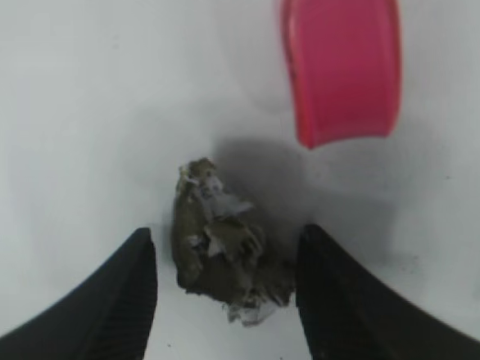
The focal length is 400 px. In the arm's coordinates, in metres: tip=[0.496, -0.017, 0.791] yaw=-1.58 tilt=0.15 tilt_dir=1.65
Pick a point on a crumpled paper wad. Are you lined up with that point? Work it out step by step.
Crumpled paper wad: pixel (223, 252)
Going straight down, the gripper lands at: (224, 237)
Error right in the image ≈ 0.001 m
Error up in the image ≈ 0.007 m (measured in the arm's xy plane; from this camera angle, the point appears below the landing spot)
Image right, in the arm's axes = (cos(yaw), sin(yaw)) = (cos(-1.58), sin(-1.58)) = (-0.009, -1.000)
Image up, in the arm's axes = (-sin(yaw), cos(yaw)) = (1.000, -0.009)
Move = error right * image right + error up * image up = 0.001 * (-0.009, -1.000) + 0.007 * (1.000, -0.009) = (0.007, -0.001) m
Goal = tip + move = (0.496, -0.017) + (0.007, -0.001) = (0.503, -0.018) m
Length of the move = sqrt(0.007^2 + (-0.001)^2) = 0.007 m
Lined up (within 0.02 m)? 0.007 < 0.02, so yes
